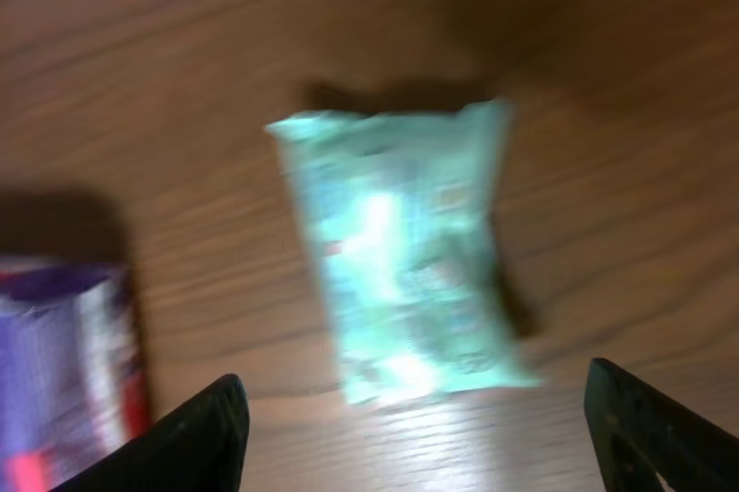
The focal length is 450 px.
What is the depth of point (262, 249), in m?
0.20
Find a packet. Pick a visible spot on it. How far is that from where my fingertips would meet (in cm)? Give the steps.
Where the fingertips would meet: pixel (402, 407), depth ~ 9.5 cm
Packet: pixel (390, 172), depth ~ 15.6 cm
Forward = object depth - fingertip depth = 15.6 - 9.5 = 6.1 cm
Right of the fingertips ~ -0.4 cm
Down from the fingertips ~ -6.0 cm
Distance = sqrt(forward**2 + right**2 + down**2) = sqrt(6.1**2 + (-0.4)**2 + (-6.0)**2) = 8.6 cm
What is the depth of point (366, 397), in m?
0.19
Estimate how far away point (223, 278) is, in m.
0.21
